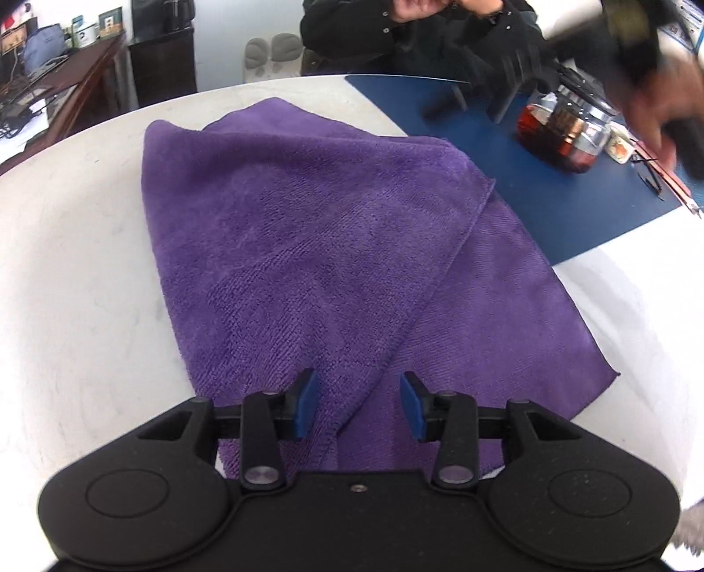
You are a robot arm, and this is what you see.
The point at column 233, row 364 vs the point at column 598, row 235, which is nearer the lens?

the point at column 233, row 364

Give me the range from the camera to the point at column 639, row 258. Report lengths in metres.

0.26 metres

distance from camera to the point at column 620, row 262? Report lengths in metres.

0.25 metres

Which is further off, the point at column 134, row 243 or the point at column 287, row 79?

the point at column 287, row 79

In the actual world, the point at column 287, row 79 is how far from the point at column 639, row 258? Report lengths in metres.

0.47 metres

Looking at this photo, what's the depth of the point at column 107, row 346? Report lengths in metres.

0.14 metres

